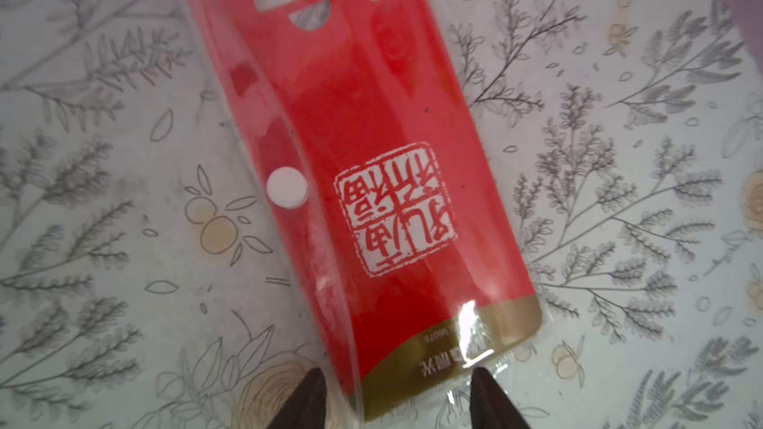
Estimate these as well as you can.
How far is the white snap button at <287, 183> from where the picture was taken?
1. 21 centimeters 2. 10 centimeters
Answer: 2
